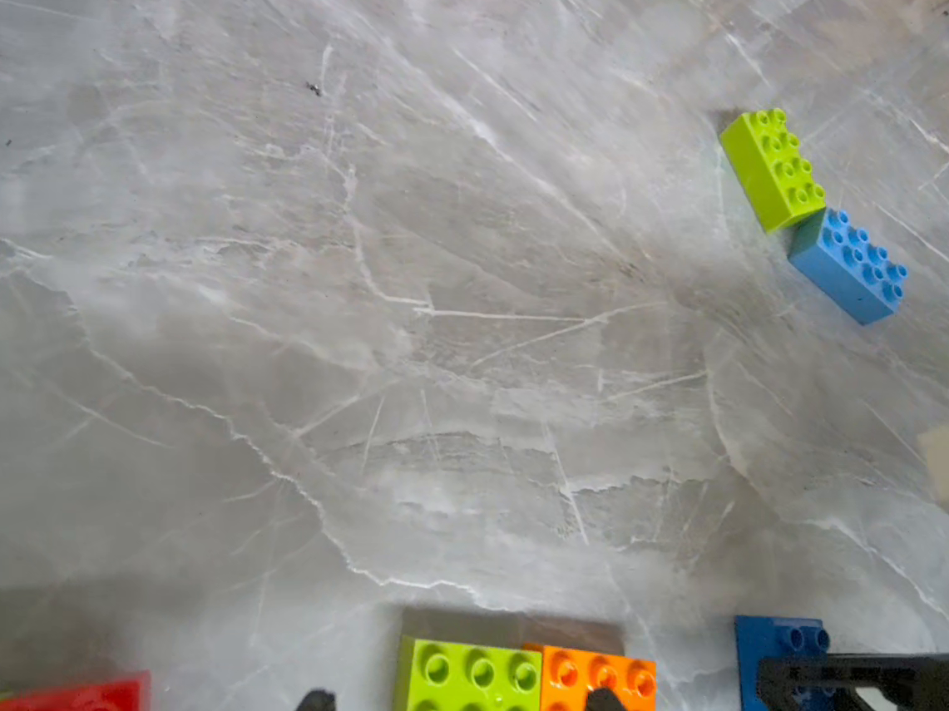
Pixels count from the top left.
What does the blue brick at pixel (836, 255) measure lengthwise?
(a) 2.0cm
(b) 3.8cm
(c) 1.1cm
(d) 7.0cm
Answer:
d
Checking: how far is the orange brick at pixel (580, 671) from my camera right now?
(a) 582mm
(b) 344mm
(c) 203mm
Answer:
c
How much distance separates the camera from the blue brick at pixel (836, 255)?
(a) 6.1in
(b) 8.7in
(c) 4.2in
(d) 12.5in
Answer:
d
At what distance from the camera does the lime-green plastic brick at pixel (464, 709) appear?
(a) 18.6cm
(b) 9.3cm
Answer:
a
